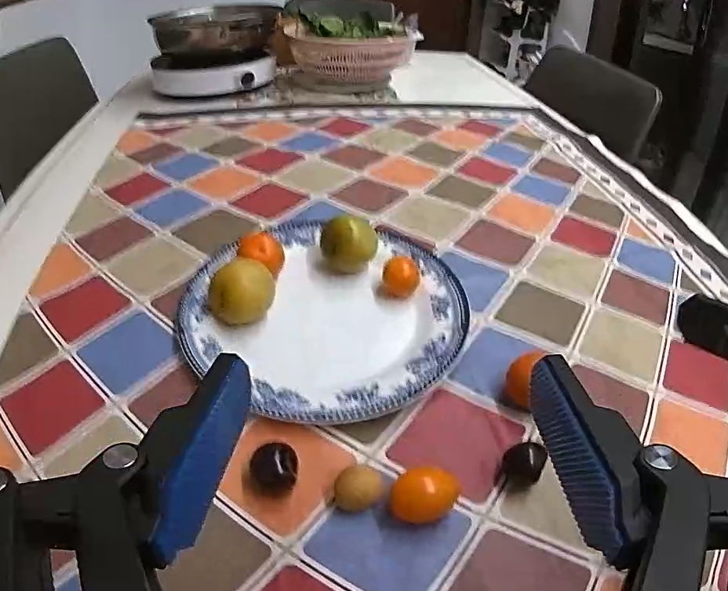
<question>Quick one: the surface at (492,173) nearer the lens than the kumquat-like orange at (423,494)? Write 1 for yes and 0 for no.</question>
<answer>0</answer>
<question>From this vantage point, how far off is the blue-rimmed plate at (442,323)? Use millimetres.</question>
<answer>Around 351 mm.</answer>
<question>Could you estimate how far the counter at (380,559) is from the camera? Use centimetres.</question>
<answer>About 22.6 cm from the camera.</answer>
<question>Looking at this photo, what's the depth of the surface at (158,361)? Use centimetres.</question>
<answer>Its depth is about 32.2 cm.</answer>
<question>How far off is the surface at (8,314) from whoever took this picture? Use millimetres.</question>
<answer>Around 338 mm.</answer>
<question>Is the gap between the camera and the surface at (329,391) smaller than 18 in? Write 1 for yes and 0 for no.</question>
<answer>1</answer>
